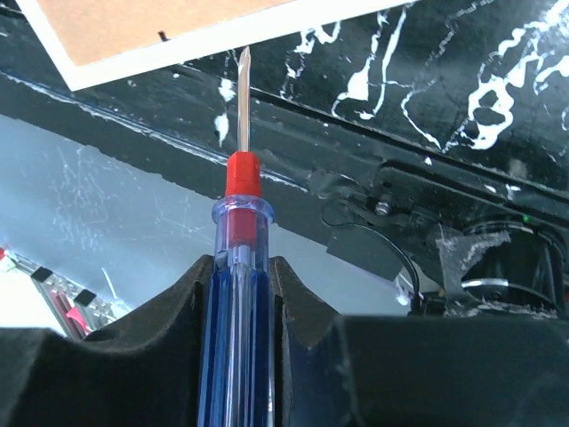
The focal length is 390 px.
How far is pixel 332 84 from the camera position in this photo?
0.252 m

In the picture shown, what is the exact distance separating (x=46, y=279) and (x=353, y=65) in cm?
73.1

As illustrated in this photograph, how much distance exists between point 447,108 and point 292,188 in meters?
0.133

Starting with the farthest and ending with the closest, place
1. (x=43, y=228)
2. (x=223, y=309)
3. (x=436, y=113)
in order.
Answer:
1. (x=43, y=228)
2. (x=436, y=113)
3. (x=223, y=309)

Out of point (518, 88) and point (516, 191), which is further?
point (516, 191)

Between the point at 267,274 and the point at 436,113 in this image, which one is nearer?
the point at 267,274

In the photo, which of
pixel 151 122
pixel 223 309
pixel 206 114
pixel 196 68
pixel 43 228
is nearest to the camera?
pixel 223 309

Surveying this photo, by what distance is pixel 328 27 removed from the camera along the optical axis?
230 millimetres

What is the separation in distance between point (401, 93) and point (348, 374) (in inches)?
9.06

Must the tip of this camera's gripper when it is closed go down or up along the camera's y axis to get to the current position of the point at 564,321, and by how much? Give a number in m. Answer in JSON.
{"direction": "down", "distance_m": 0.030}

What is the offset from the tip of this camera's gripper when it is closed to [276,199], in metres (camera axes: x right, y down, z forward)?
(0.010, -0.031, 0.190)

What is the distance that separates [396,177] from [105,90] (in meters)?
0.265

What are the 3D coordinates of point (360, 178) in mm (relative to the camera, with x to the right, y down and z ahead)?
(56, -26, 292)

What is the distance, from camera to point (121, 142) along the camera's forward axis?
0.375 meters

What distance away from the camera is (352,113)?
0.853 ft

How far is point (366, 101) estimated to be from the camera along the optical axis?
0.251 metres

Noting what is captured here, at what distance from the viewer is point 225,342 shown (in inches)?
4.24

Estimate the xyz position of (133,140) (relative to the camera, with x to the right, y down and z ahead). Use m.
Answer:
(-0.146, -0.070, 0.365)

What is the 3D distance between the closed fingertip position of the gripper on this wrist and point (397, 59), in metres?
0.158

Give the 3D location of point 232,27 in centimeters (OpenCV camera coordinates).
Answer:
(-3.4, -12.0, 24.6)

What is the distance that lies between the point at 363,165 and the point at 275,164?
0.072 m

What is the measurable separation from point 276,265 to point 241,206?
0.99 inches

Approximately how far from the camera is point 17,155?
1.572ft

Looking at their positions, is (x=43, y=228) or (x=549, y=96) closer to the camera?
(x=549, y=96)

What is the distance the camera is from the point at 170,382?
0.227 ft

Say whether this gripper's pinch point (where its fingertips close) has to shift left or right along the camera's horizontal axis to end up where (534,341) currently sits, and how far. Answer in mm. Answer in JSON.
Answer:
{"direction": "right", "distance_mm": 39}

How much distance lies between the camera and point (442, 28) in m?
0.209
